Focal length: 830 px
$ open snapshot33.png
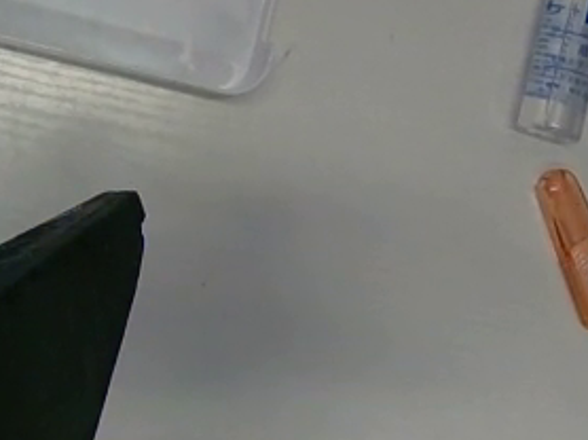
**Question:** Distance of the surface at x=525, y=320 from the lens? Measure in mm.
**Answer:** 411 mm

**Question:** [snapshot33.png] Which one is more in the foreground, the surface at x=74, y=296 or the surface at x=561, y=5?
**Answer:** The surface at x=74, y=296

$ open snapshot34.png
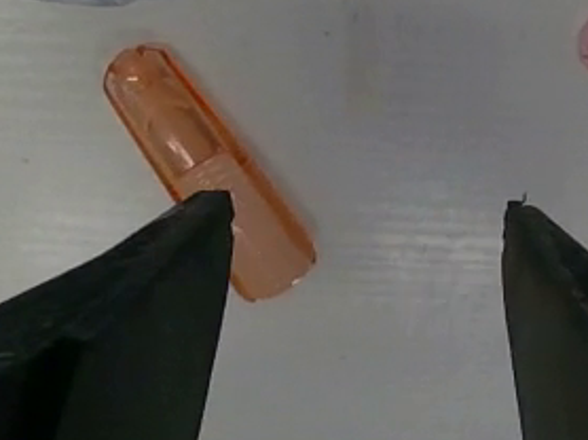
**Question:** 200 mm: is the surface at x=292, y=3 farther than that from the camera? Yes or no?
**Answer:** Yes

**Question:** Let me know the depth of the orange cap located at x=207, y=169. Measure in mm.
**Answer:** 241 mm

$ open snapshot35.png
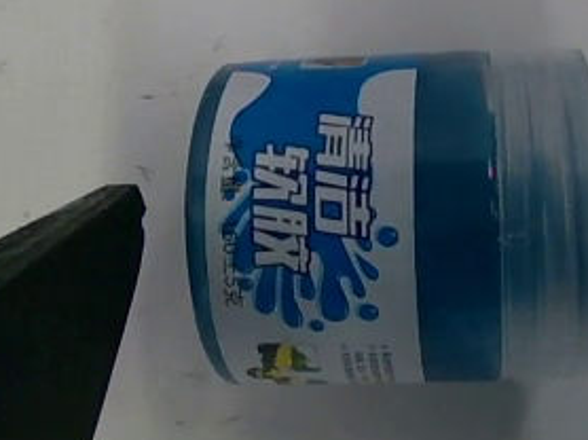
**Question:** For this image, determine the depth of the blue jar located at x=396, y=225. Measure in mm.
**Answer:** 129 mm

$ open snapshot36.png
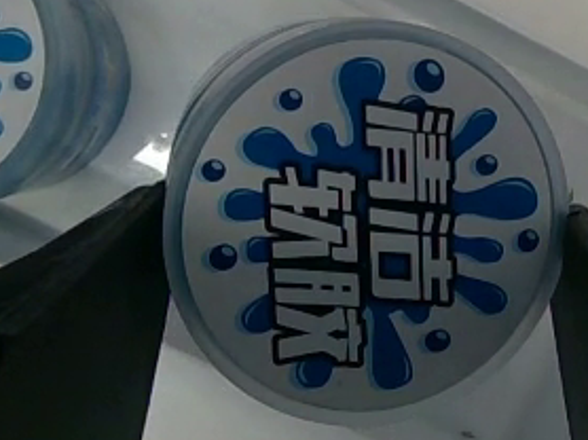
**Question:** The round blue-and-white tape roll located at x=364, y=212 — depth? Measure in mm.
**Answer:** 126 mm

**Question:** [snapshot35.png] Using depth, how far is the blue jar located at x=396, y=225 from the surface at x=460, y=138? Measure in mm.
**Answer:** 17 mm

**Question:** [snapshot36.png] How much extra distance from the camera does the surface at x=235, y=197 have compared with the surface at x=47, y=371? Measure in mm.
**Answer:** 27 mm

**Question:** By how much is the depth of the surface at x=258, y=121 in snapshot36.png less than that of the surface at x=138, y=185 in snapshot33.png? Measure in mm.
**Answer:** 238 mm

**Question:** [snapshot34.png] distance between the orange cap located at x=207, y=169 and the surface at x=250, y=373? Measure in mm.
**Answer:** 77 mm

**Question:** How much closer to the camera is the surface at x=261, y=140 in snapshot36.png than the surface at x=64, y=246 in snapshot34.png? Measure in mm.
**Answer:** 133 mm

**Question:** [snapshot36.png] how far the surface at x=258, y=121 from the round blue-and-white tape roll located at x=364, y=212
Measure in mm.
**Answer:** 21 mm

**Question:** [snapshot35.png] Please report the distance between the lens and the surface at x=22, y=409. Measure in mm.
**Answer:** 114 mm

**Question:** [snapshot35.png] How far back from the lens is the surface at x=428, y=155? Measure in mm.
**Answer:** 130 mm

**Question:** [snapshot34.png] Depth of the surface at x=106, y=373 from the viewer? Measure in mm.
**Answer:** 93 mm

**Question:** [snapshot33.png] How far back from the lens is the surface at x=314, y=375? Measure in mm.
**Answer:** 388 mm

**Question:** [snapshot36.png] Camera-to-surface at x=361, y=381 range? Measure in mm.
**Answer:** 132 mm

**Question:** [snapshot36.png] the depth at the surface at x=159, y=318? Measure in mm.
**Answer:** 138 mm

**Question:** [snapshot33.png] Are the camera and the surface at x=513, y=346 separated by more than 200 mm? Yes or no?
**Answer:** Yes

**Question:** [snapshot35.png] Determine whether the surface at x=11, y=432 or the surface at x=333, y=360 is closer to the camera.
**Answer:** The surface at x=11, y=432

